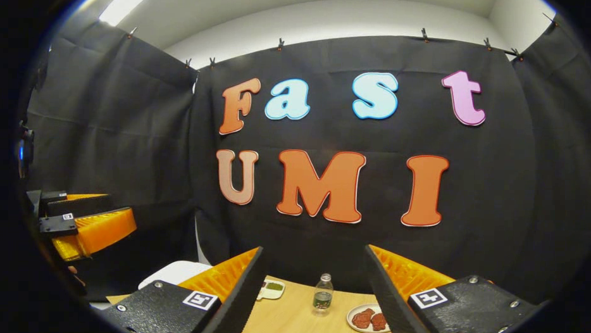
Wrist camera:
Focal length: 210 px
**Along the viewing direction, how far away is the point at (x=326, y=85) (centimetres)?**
81.6 centimetres

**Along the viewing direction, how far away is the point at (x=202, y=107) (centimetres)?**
109.8 centimetres

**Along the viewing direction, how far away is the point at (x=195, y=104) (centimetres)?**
111.8 centimetres

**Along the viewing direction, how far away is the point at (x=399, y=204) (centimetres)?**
65.0 centimetres

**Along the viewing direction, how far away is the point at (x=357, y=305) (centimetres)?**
56.3 centimetres

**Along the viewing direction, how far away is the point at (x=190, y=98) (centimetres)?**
112.7 centimetres

